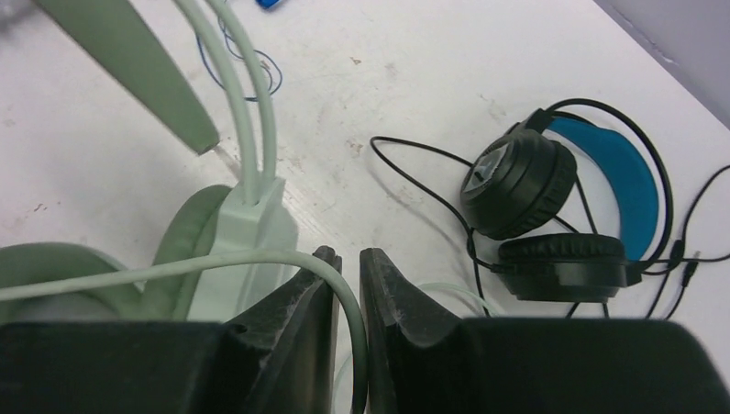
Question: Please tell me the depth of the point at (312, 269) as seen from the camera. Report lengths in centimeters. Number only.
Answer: 11.2

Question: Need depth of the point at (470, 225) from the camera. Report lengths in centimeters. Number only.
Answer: 36.1

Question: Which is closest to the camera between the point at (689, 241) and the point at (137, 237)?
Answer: point at (137, 237)

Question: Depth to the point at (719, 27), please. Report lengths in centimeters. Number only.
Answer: 41.8

